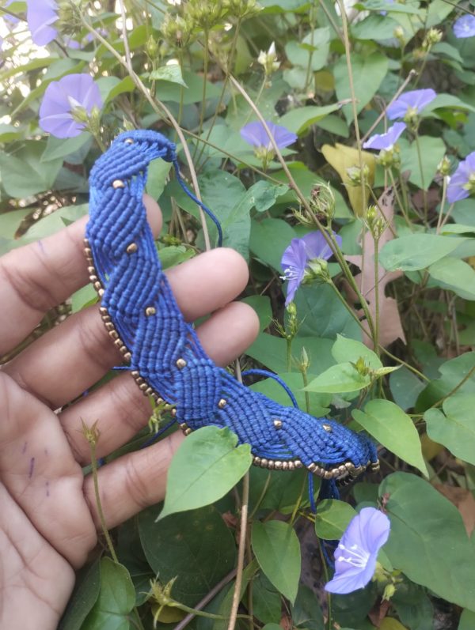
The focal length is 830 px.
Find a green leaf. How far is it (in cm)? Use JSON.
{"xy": [188, 550], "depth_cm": 26.9}
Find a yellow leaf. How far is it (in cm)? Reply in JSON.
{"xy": [347, 162], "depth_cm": 33.2}
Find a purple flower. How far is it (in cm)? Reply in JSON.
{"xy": [359, 551], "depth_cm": 23.4}
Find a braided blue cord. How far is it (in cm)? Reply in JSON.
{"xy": [178, 339], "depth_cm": 25.7}
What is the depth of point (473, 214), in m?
0.331
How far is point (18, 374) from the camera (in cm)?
27.9
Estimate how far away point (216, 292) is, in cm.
26.2
